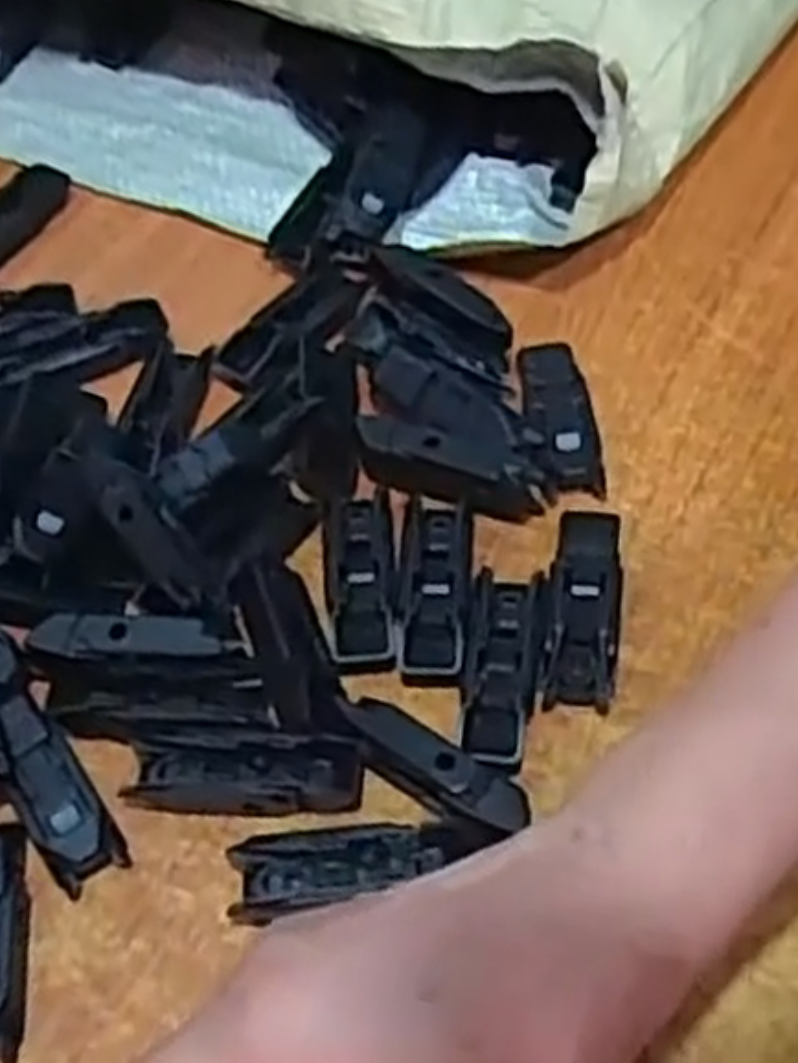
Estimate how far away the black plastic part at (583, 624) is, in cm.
42.1
